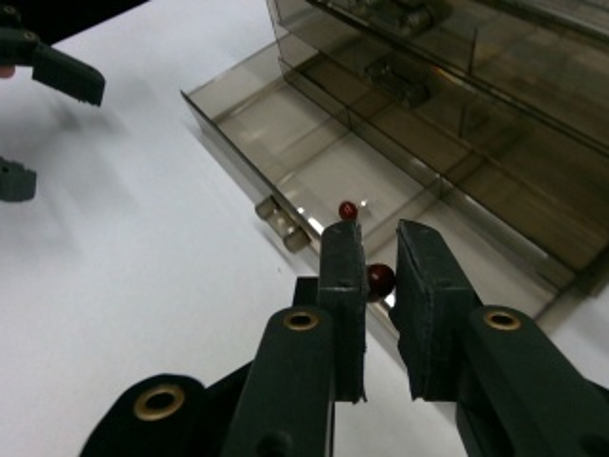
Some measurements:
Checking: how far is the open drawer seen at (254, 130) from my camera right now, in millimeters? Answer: 266 mm
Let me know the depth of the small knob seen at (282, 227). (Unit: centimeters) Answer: 19.8 cm
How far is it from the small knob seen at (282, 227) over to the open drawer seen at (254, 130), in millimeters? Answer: 94 mm
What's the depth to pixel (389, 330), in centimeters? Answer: 17.5 cm
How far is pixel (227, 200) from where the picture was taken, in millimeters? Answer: 240 mm
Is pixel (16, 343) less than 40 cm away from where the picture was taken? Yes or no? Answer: yes
